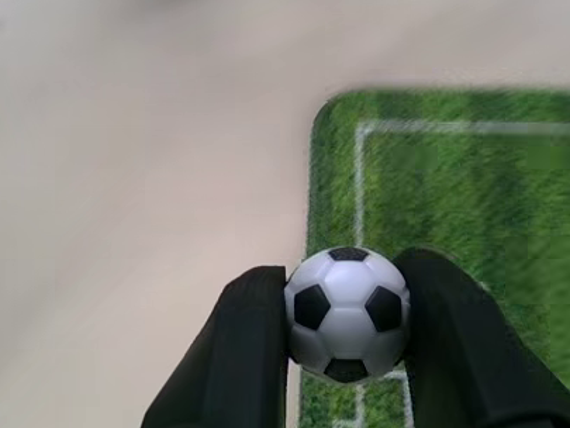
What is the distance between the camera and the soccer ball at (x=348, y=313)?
About 8.1 centimeters
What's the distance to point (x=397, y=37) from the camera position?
About 18.6 centimeters
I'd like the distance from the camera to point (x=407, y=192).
About 15.2 centimeters
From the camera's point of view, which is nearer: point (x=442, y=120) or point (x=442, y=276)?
Point (x=442, y=276)
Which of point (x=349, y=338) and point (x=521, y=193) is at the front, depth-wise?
Point (x=349, y=338)
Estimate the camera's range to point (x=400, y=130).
About 16.1 centimeters
